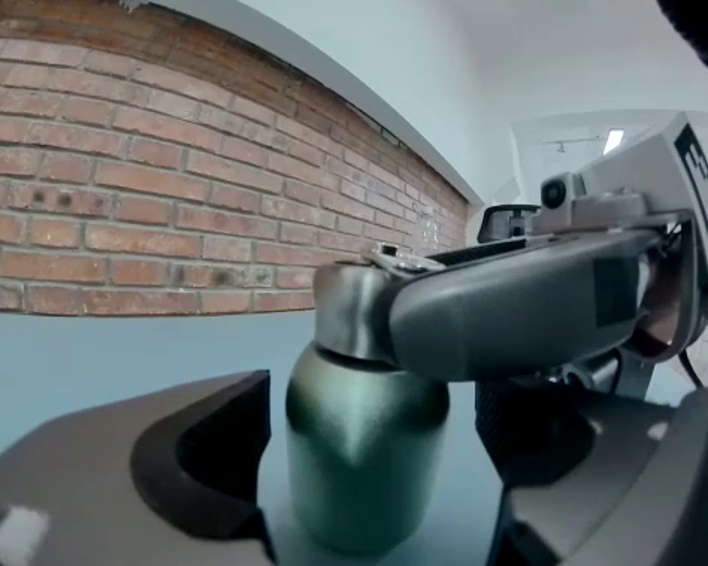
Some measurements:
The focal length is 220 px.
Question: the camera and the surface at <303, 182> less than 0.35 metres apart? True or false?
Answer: false

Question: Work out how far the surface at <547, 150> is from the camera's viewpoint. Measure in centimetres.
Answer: 220.7 centimetres

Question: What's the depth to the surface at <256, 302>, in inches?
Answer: 20.3 inches

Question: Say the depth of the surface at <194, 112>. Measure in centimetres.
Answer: 35.4 centimetres

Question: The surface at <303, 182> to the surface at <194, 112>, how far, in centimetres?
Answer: 30.8 centimetres

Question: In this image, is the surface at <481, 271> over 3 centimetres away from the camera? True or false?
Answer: true

